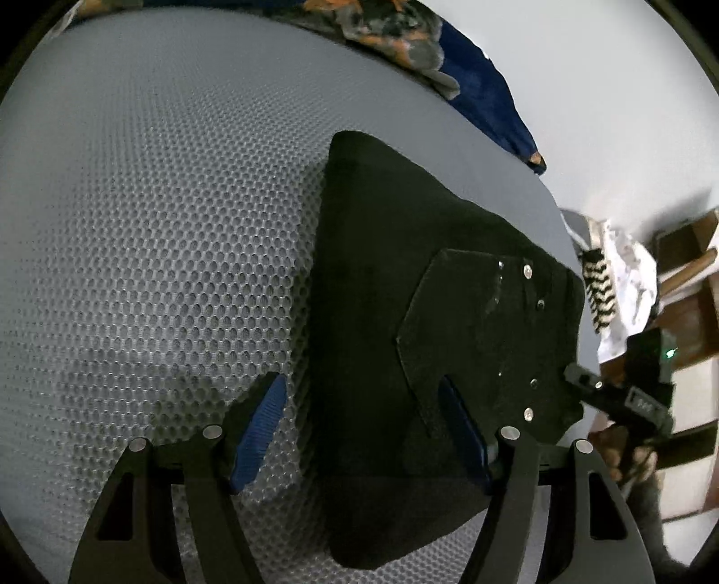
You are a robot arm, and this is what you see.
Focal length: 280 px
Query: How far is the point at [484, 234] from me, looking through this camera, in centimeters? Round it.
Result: About 14 cm
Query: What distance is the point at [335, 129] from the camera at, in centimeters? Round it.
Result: About 19 cm
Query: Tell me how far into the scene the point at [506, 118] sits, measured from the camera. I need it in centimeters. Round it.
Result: About 40 cm
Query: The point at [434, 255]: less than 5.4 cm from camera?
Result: No
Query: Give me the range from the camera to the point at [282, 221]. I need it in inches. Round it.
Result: About 6 in
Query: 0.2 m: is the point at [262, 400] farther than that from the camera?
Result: No
